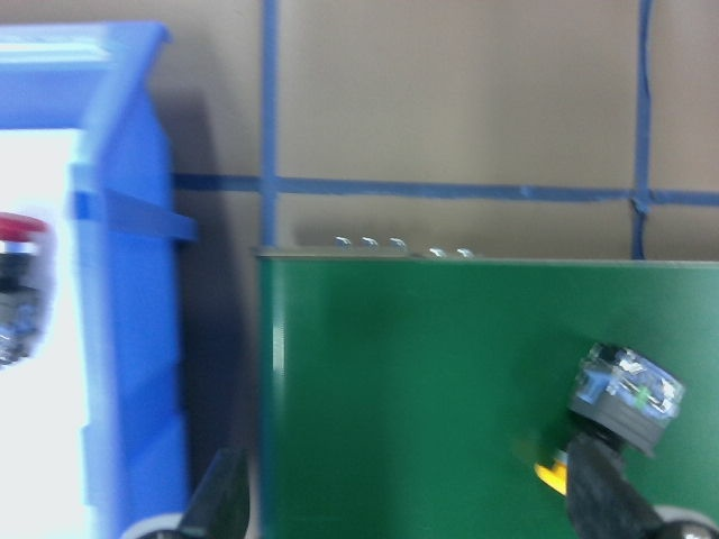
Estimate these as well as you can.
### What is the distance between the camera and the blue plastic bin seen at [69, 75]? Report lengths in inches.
10.0 inches.

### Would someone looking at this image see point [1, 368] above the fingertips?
Yes.

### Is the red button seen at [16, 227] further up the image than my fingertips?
Yes.

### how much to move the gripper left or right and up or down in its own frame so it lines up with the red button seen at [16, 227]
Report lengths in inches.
Left 8.2 inches, up 2.6 inches.

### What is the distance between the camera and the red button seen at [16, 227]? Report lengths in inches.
11.4 inches.

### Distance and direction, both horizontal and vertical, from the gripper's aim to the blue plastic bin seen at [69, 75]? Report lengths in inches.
Left 6.2 inches, up 5.6 inches.

